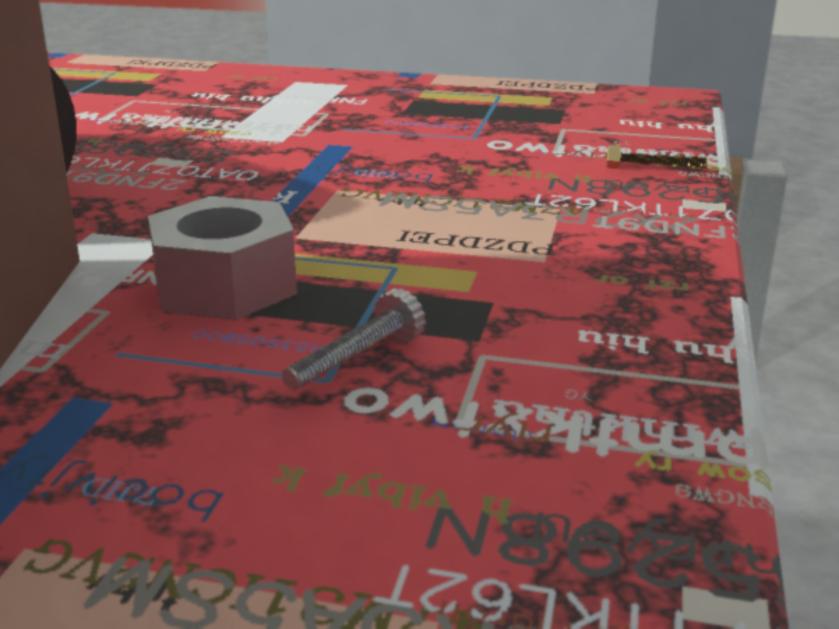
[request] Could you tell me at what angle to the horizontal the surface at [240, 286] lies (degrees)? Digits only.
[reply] 90
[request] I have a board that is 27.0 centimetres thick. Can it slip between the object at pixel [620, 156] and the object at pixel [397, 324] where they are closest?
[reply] no
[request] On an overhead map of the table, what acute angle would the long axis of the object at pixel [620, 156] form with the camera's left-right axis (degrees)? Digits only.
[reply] 11
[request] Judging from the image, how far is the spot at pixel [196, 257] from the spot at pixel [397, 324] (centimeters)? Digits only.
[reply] 5.8
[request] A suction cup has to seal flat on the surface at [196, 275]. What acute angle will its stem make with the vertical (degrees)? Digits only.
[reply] 90
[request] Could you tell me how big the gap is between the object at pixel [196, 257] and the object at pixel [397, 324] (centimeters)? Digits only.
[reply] 3.3
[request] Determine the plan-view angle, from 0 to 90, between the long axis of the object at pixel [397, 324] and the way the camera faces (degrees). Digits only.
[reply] 38
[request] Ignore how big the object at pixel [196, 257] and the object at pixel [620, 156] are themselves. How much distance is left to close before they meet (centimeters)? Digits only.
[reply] 14.4
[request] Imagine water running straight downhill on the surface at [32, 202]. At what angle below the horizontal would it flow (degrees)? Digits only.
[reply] 90
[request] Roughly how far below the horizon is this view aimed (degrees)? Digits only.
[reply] 27
